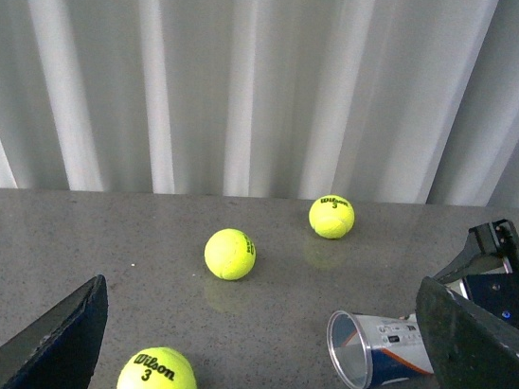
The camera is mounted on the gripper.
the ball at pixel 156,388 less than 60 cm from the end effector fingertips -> yes
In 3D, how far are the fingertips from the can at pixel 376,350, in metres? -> 0.273
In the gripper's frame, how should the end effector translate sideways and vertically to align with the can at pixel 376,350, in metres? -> right 0.123, then down 0.196
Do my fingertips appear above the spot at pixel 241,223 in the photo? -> no
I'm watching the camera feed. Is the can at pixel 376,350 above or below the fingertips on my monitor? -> below
